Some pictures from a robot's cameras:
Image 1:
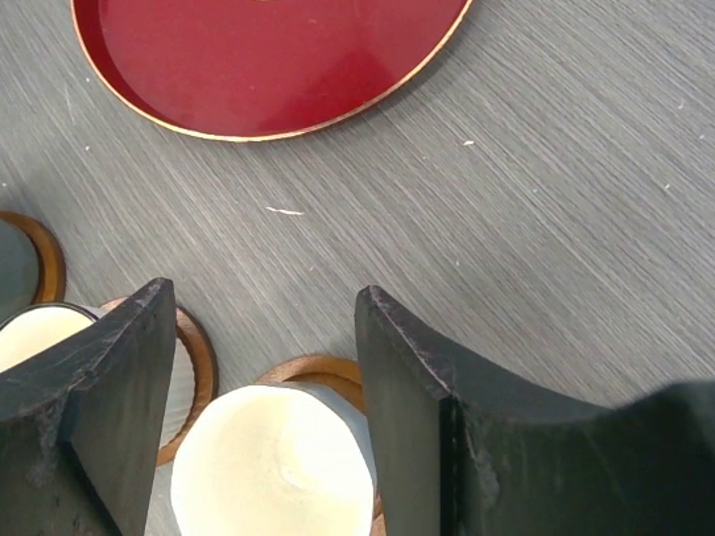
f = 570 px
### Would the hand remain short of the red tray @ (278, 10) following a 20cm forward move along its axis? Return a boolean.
True

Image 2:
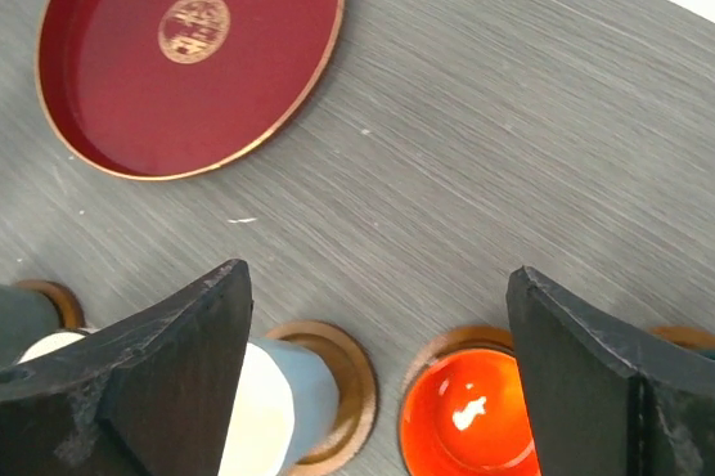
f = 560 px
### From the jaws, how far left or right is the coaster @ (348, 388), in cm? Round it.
3cm left

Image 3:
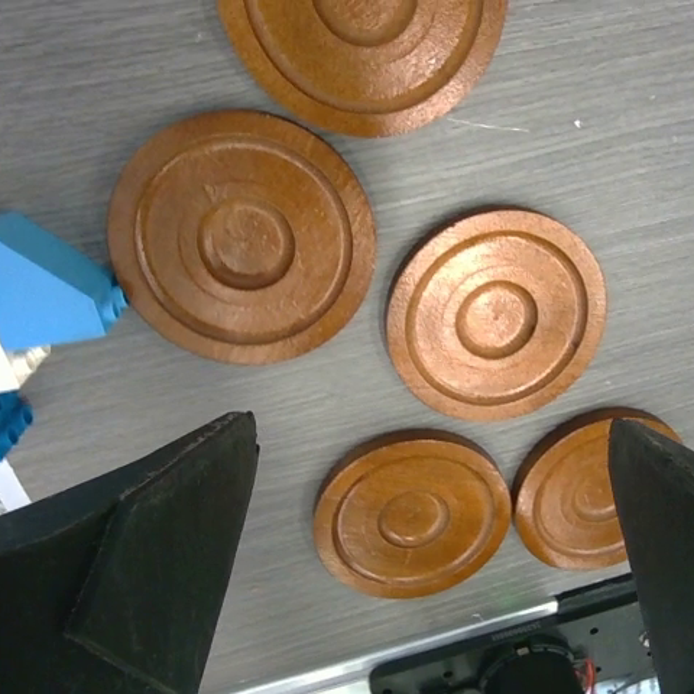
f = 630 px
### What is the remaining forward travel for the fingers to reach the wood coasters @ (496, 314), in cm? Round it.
Approximately 13cm

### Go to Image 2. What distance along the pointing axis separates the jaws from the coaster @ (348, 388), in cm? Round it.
Approximately 7cm

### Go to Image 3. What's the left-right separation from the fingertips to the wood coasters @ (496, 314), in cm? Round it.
3cm right

